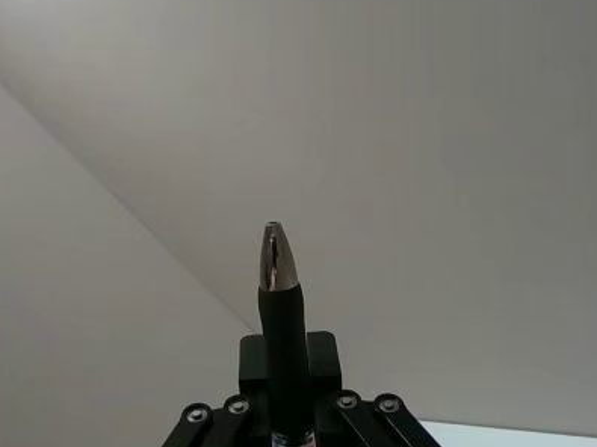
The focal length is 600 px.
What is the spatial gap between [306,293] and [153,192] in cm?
24.7

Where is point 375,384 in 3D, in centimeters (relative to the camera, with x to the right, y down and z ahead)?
(10.0, 21.0, 80.6)

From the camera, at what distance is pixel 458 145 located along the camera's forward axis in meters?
0.386

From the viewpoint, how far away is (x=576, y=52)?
0.944ft

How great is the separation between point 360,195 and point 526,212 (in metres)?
0.142

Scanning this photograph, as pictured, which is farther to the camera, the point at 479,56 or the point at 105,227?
the point at 105,227

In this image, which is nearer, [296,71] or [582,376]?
[296,71]

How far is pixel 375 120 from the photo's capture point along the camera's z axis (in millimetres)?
416

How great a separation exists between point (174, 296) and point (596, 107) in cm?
70.7

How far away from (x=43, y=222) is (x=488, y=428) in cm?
63.4

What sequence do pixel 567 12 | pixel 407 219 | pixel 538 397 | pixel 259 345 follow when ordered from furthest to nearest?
pixel 538 397
pixel 407 219
pixel 567 12
pixel 259 345

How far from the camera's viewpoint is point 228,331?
0.931 meters

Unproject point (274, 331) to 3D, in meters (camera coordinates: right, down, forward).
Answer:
(-0.006, 0.027, 0.152)

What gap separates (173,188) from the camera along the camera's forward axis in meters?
0.735

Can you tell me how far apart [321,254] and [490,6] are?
1.195 feet

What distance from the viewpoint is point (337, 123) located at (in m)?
0.444

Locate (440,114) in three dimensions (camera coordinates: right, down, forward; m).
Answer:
(0.089, -0.069, 0.375)

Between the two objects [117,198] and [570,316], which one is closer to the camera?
[570,316]

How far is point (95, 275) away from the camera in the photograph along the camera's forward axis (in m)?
0.858

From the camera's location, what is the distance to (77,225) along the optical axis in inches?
33.81

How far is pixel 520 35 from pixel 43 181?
2.409 ft

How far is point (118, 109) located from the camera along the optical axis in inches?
26.30

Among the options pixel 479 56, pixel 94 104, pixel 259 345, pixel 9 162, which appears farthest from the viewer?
pixel 9 162
